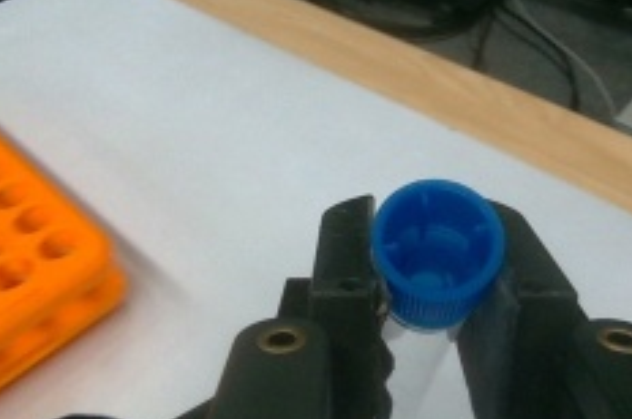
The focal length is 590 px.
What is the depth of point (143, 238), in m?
0.327
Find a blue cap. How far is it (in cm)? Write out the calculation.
Location: (437, 232)
Edge pixels: (438, 180), (438, 327)
Apparent span = 327 - 180 = 147 px
Real span ≈ 2.2 cm
Distance from the camera = focal length * real span / apparent span = 590 * 2.2 / 147 = 8.8 cm
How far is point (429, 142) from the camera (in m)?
0.384
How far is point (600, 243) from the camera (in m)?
0.325
